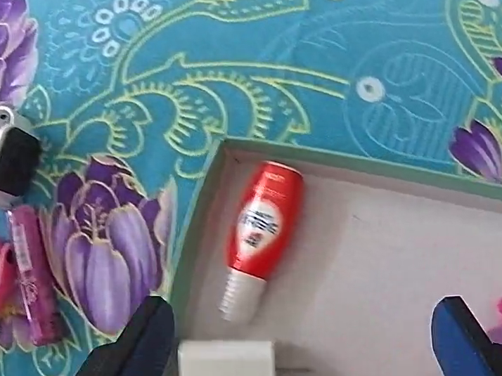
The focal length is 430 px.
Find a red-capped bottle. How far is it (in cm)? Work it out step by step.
Pixel: (272, 200)
Edges: (230, 320), (285, 165)
Apparent span = sqrt((285 - 230)^2 + (320 - 165)^2) = 164 px
Physical span: about 7.5 cm
Distance = focal length * physical span / apparent span = 430 * 7.5 / 164 = 19.7 cm
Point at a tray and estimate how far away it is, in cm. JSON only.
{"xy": [389, 239], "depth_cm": 20.7}
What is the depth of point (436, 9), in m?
0.230
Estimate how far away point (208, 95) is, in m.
0.226
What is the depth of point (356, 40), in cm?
22.7
